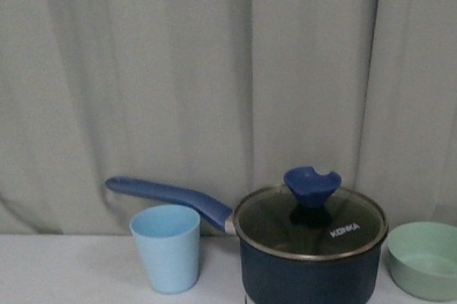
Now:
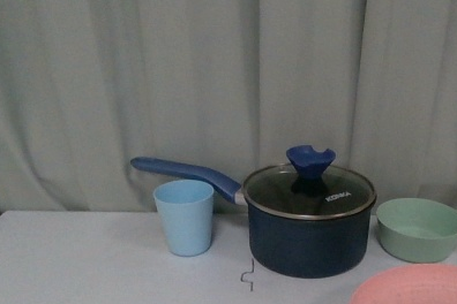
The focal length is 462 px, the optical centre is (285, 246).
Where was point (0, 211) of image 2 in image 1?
out of view
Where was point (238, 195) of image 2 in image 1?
[228, 223]
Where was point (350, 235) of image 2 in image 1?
[357, 274]
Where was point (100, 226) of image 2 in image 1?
[74, 253]
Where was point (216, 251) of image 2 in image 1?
[204, 286]
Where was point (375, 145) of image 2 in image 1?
[386, 164]
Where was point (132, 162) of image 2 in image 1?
[107, 184]
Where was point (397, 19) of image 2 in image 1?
[416, 20]
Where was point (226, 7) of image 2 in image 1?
[213, 5]
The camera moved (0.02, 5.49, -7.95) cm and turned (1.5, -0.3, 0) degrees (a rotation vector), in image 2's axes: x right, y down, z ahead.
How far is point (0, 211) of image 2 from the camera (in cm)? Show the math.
Match in image 1: out of view, so can't triangulate
Estimated depth ≈ 70.2 cm
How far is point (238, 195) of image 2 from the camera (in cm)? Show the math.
Match in image 1: (228, 223)
Lens distortion: small
Corrected for the turn = (228, 223) rotated by (-1.5, 0.3, 0) degrees = (231, 235)
Disparity in y = 235 − 195 = 40 px
Pixels from centre = 235 − 246 = -11 px
Depth = (focal length × move down − pixels from centre × move ahead) ÷ disparity = (462 × 5.49 − (-11) × (-7.95)) ÷ 40 = (2536.38 − 87.45) ÷ 40 = 2448.93 ÷ 40 = 61.2 cm
